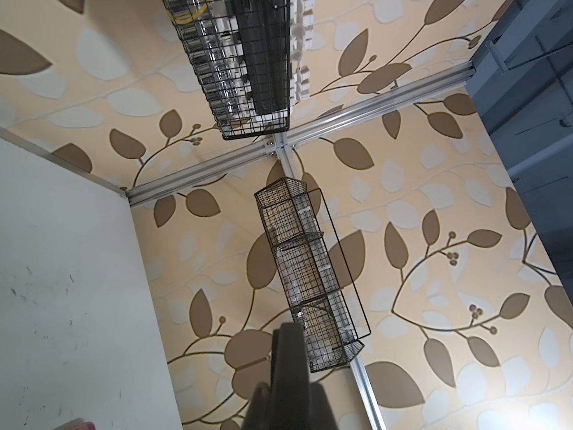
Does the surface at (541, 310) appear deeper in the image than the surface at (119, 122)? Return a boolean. true
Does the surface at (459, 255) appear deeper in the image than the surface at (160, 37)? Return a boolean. true
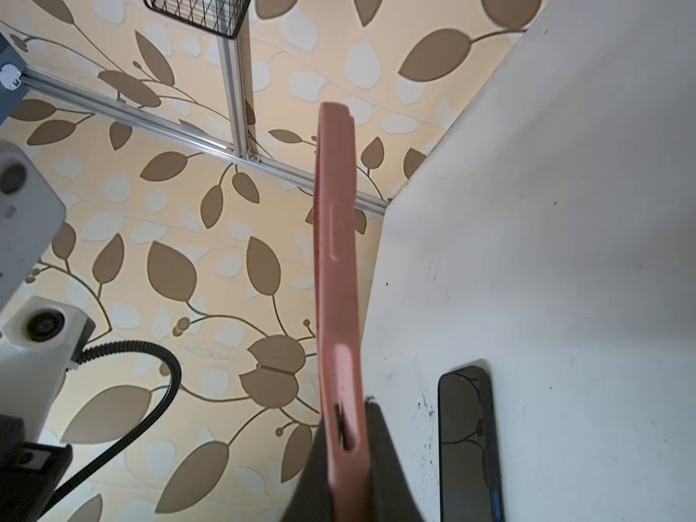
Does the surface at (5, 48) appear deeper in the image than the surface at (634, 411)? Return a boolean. true
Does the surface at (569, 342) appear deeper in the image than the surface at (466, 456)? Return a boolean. false
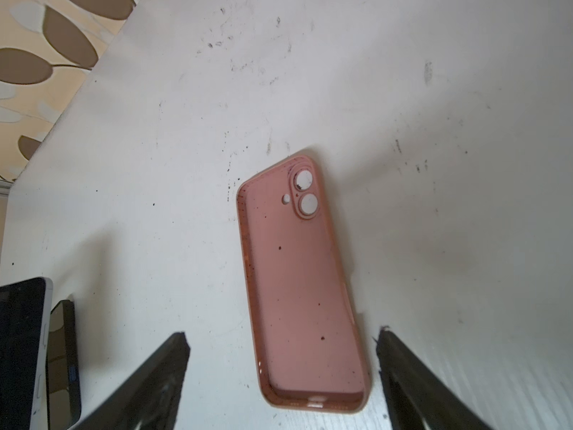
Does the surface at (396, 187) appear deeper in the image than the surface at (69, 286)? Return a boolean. false
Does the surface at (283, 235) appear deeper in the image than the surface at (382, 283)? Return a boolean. true
